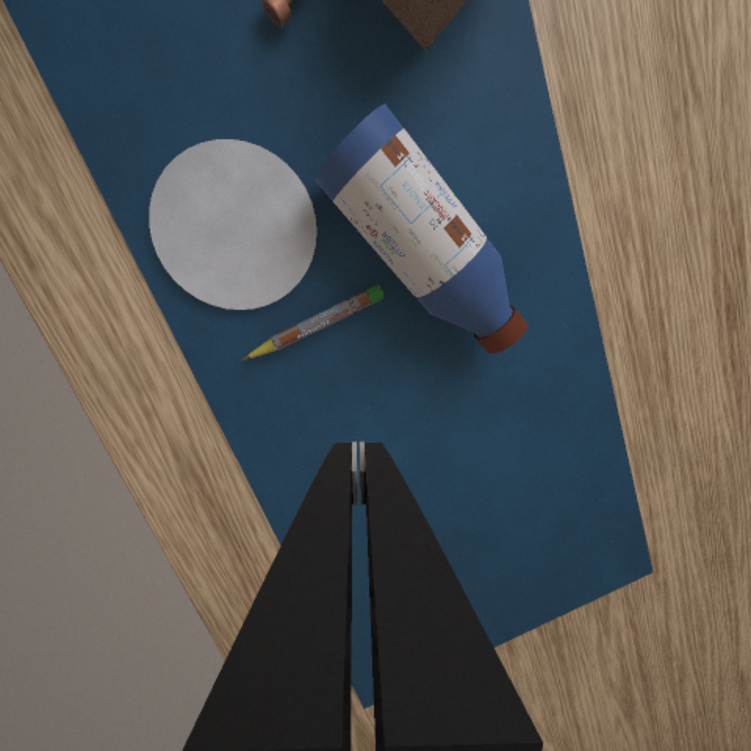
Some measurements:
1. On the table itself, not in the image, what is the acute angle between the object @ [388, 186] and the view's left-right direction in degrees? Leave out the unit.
47
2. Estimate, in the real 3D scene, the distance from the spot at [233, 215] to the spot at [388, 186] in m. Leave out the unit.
0.10
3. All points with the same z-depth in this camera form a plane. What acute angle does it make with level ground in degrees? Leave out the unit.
17
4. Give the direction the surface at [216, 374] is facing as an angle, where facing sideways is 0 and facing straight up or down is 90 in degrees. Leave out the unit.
90
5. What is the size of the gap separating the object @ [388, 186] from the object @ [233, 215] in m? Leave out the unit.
0.01
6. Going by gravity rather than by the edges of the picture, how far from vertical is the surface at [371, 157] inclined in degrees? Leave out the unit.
82
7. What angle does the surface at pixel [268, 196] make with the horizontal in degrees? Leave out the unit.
0
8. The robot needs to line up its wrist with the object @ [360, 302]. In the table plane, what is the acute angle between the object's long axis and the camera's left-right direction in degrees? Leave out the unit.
25
